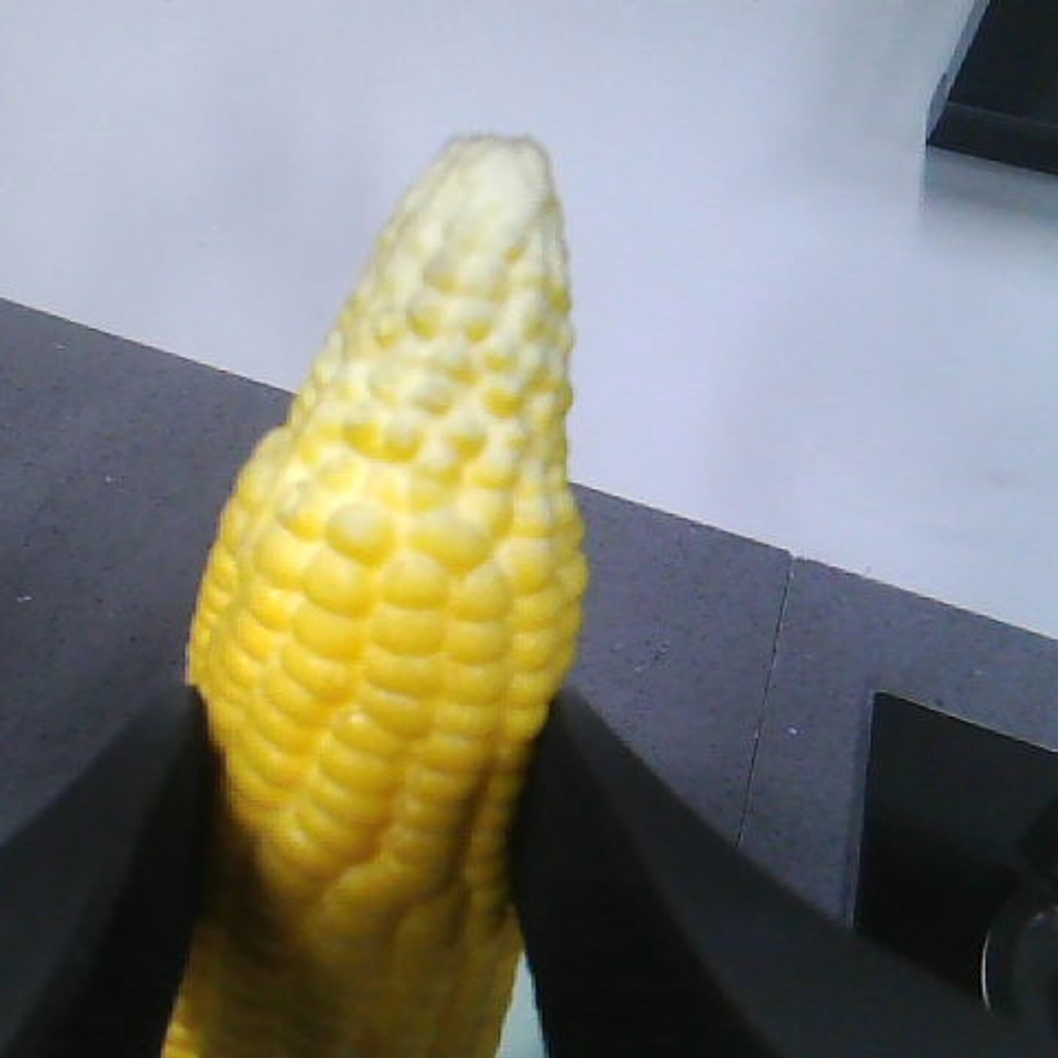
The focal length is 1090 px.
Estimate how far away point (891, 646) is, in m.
0.675
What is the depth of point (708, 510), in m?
0.744
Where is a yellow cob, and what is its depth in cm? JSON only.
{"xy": [386, 618], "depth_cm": 9.4}
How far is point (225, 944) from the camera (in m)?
0.107
